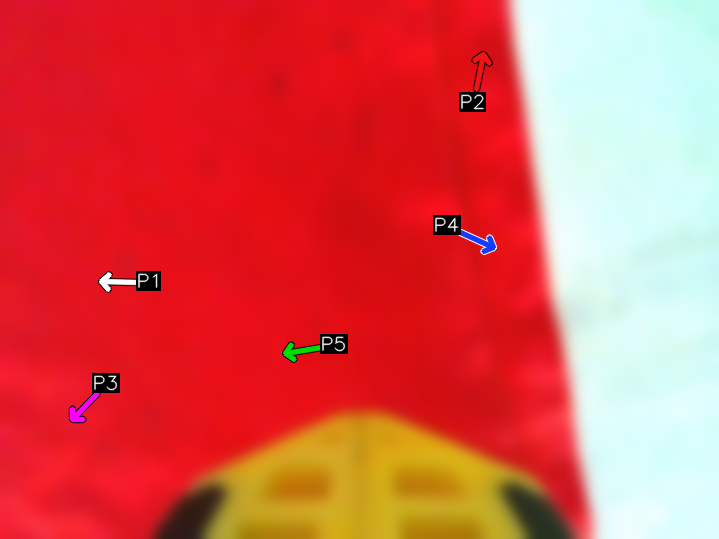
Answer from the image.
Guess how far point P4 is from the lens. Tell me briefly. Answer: Depth: 0.118 m.
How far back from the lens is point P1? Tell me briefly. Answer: 0.131 m from the camera.
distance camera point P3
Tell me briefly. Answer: Around 0.145 m.
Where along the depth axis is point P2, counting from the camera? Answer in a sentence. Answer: It's about 0.107 m away.
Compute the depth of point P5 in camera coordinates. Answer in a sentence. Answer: The camera is 0.131 m from point P5.
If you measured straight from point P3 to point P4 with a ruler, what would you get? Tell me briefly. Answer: Close to 0.144 m.
